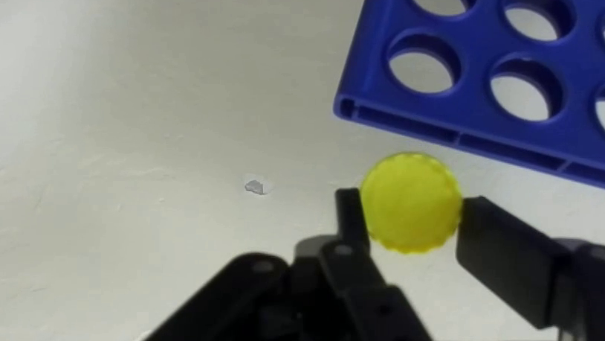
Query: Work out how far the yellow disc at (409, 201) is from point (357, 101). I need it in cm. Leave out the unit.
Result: 3.7
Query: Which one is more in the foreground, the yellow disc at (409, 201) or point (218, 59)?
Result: yellow disc at (409, 201)
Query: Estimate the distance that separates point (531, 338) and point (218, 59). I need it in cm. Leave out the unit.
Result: 32.2
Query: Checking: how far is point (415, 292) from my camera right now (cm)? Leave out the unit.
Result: 34.1
